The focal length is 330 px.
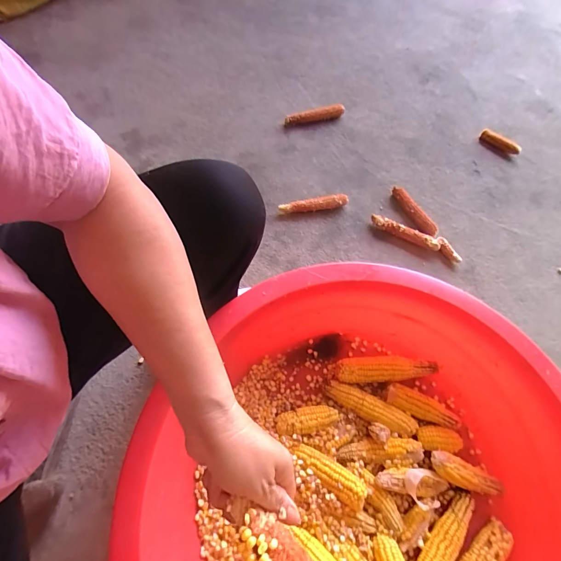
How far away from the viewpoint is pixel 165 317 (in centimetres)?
26.0

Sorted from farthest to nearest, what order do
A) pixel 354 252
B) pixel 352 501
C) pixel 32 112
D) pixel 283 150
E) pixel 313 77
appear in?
pixel 313 77 → pixel 283 150 → pixel 354 252 → pixel 352 501 → pixel 32 112

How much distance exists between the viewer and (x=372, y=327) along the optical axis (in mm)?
695

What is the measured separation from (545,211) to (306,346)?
30.97 inches

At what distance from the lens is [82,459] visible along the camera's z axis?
593mm

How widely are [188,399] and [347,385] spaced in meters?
0.445

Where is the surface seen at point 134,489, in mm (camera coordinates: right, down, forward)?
(-191, 273, 435)

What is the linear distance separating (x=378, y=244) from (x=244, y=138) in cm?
46.7

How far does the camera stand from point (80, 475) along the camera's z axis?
1.917 feet

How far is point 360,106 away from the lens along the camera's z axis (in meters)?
1.045

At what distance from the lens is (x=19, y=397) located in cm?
26.4

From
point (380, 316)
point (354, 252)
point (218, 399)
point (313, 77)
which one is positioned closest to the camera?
point (218, 399)

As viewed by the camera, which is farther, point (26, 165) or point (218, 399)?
point (218, 399)

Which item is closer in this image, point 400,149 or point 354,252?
point 354,252

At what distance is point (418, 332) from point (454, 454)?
22.5cm

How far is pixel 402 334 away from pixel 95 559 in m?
0.671

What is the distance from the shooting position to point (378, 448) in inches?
23.21

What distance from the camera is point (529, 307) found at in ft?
2.598

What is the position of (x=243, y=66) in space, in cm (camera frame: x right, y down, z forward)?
(-11.1, -64.9, 101.3)

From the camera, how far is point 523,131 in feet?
3.440

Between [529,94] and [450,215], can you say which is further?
[529,94]

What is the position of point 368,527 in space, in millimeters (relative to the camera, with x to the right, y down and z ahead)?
(145, 410, 553)

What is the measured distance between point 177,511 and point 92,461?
20.4 cm
